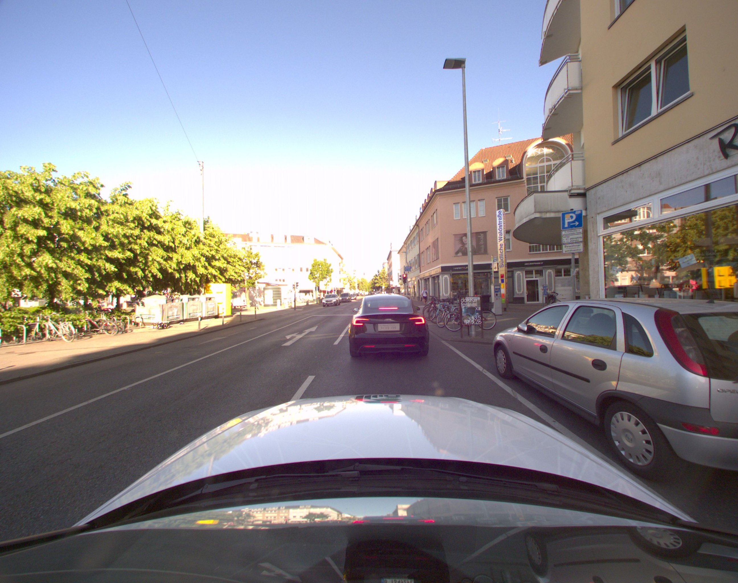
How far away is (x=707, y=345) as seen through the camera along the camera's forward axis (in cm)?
222

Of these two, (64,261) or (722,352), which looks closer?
(722,352)

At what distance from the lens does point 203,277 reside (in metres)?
18.2

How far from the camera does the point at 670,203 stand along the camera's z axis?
27.1 feet

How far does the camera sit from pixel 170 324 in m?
15.1

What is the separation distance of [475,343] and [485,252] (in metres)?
20.3

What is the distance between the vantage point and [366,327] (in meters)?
5.80

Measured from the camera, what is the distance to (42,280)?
400 inches

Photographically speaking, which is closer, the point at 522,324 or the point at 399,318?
the point at 522,324

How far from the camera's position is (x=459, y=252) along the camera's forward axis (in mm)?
26721

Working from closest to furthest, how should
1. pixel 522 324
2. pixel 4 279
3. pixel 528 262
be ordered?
1. pixel 522 324
2. pixel 4 279
3. pixel 528 262

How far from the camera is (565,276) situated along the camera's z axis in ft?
77.9

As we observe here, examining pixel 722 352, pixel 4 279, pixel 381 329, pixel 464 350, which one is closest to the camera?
pixel 722 352

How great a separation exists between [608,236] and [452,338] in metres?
5.45

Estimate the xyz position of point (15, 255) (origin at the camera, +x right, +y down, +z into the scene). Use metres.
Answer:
(-12.12, -1.15, 9.33)

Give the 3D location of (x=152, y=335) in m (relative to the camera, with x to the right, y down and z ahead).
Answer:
(-9.44, 1.91, 11.75)

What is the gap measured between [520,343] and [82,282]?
1539 cm

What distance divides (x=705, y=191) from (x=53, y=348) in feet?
67.6

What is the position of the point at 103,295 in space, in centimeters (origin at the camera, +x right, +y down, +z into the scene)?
(-1230, 26, 1254)

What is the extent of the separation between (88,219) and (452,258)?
25.0 meters

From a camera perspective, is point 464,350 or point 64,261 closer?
point 464,350

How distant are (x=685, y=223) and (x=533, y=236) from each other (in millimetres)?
5459

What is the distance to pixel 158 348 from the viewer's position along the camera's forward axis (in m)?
9.23
